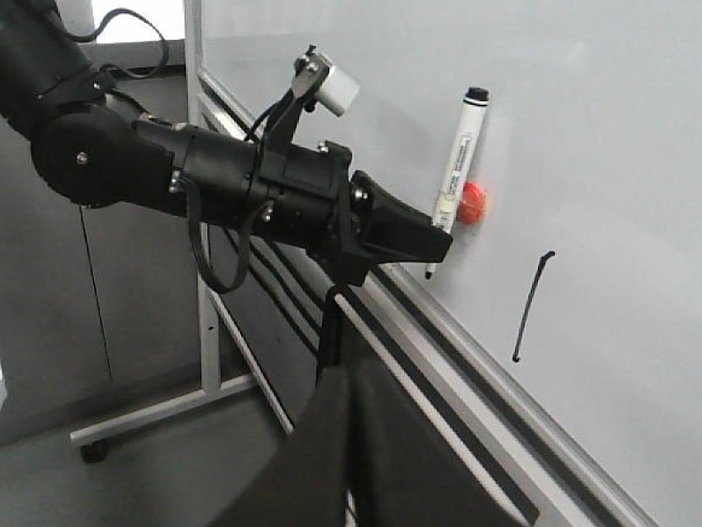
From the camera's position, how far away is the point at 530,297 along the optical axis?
1.233 ft

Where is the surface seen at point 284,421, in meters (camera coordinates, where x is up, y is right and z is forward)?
(-0.230, -0.098, 0.871)

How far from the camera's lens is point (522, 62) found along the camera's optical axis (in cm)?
34.0

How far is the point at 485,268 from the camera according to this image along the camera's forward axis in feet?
1.337

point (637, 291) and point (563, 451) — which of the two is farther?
point (563, 451)

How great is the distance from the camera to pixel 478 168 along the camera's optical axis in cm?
39.2

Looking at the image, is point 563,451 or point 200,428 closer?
point 563,451

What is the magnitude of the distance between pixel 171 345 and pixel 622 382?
1051 mm

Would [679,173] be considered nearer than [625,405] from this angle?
Yes

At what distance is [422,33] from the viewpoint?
41.1 cm

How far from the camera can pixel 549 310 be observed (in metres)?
0.366

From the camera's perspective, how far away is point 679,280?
287 millimetres

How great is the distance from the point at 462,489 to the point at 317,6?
20.67 inches

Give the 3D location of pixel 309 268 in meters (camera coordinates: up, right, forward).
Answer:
(-0.005, -0.047, 0.667)

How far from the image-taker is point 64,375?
1168 mm

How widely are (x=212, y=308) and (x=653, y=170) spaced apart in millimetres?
968

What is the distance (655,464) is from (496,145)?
204 mm

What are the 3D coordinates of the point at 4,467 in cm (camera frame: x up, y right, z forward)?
(-40.5, -69.0, 120.3)

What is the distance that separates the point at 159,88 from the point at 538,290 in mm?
741

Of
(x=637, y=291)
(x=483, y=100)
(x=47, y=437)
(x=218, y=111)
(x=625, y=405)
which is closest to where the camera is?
(x=637, y=291)

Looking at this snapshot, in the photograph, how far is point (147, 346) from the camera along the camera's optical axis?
1.213 m

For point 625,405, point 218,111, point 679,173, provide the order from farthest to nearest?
point 218,111
point 625,405
point 679,173

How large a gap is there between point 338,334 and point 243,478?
699 mm
